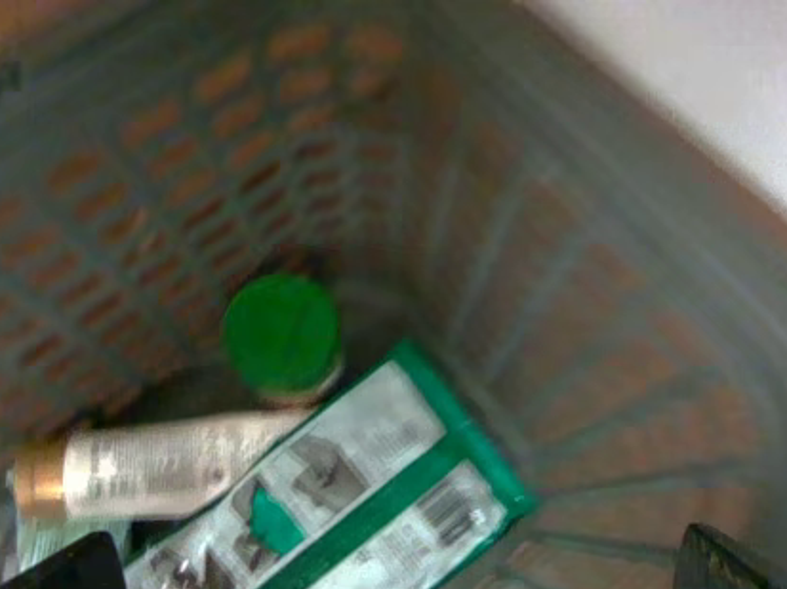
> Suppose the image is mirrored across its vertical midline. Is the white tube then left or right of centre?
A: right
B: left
A
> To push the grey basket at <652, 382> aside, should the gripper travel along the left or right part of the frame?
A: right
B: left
A
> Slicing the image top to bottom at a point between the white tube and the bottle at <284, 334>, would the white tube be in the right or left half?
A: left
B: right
A
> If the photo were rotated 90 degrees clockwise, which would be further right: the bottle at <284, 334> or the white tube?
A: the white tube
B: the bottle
B
